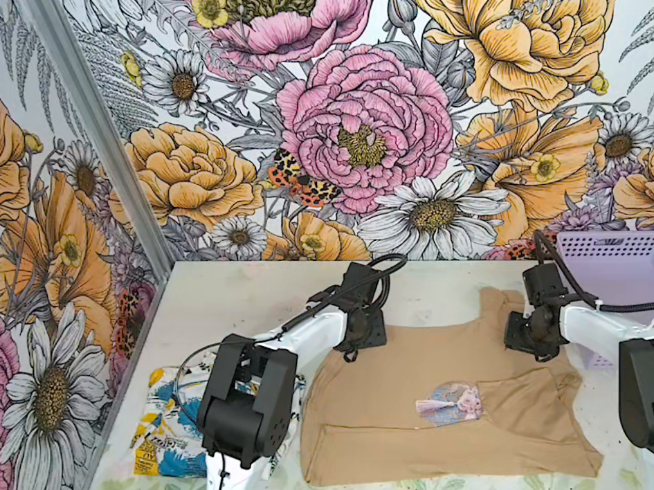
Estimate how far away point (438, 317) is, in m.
1.148
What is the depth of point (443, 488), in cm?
89.9
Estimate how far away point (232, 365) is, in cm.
61.3
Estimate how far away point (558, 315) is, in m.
0.801
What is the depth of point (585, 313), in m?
0.758
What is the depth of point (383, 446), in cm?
94.4
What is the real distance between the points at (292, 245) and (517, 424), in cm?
65.6
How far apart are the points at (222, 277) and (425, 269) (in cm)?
47.4
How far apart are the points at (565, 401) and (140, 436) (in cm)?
78.1
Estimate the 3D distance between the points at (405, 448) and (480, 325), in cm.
31.9
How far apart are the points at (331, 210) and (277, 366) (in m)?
0.628
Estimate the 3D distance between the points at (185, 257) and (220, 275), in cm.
11.9
